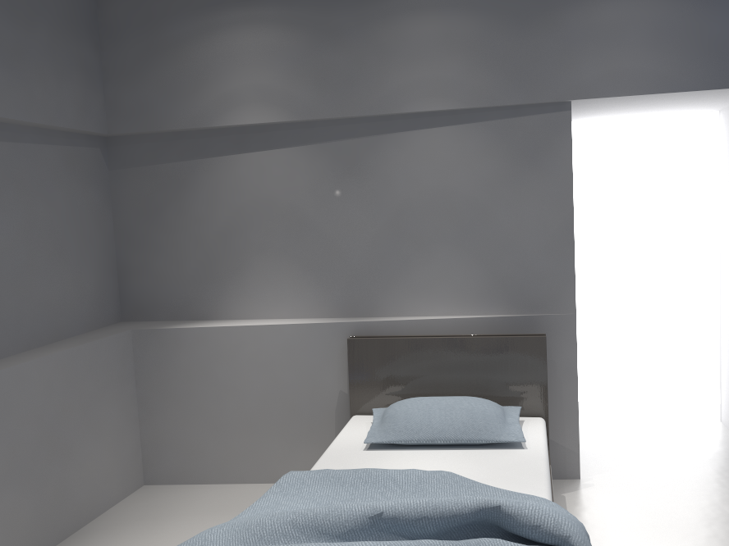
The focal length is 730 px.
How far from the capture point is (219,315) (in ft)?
13.9

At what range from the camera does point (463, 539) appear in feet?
7.52

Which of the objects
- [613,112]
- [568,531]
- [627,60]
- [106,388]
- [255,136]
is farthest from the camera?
[613,112]

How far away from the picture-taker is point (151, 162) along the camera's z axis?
425 cm

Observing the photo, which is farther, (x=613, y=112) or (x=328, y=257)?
(x=613, y=112)

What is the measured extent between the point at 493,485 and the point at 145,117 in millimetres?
2752

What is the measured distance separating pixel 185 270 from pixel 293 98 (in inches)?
46.8

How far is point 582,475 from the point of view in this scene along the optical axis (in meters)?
3.95

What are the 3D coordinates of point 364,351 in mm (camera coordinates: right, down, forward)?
(-2, 415, 3851)

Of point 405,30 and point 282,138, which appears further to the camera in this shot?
point 282,138

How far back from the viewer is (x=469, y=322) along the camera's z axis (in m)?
3.87

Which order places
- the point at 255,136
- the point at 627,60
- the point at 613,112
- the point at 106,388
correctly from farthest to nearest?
the point at 613,112, the point at 255,136, the point at 106,388, the point at 627,60

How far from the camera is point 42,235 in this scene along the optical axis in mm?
3703

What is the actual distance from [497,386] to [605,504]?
0.77 m

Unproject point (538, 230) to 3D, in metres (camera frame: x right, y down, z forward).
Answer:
(0.92, -0.22, 3.81)

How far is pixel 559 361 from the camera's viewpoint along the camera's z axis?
3.84 metres

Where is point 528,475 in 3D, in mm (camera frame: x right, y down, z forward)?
(649, 805, 2875)

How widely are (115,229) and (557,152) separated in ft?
8.44

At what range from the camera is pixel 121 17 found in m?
4.07

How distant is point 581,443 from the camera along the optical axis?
446cm

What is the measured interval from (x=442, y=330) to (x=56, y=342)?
2017 mm

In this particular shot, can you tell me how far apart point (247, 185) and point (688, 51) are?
2398 mm
